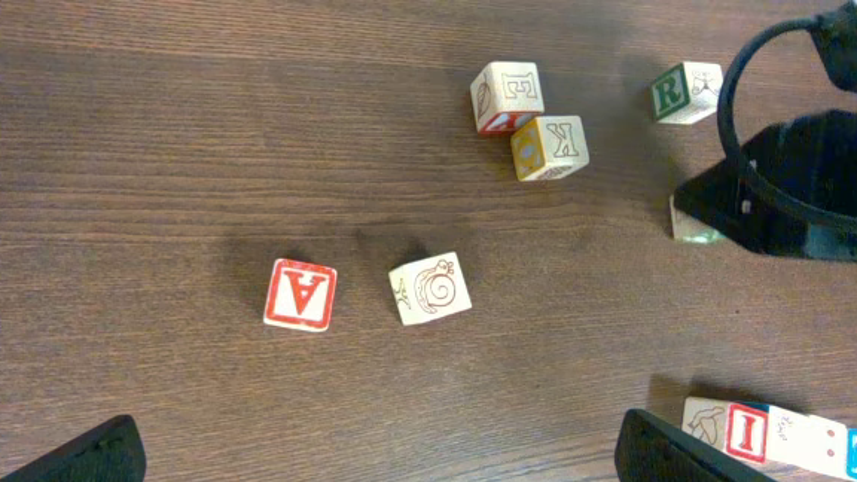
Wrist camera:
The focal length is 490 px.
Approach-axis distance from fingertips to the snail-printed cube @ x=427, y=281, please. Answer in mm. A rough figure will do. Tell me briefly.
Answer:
Roughly 146 mm.
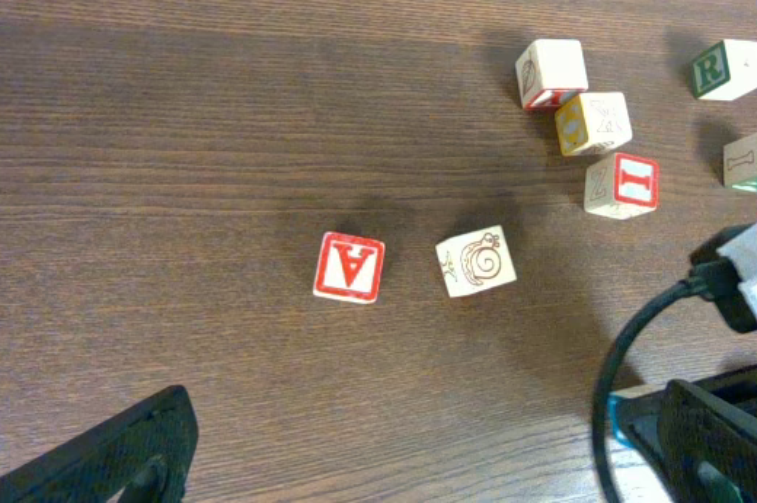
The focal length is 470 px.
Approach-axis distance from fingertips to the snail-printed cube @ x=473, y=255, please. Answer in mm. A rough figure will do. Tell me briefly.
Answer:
Roughly 146 mm.
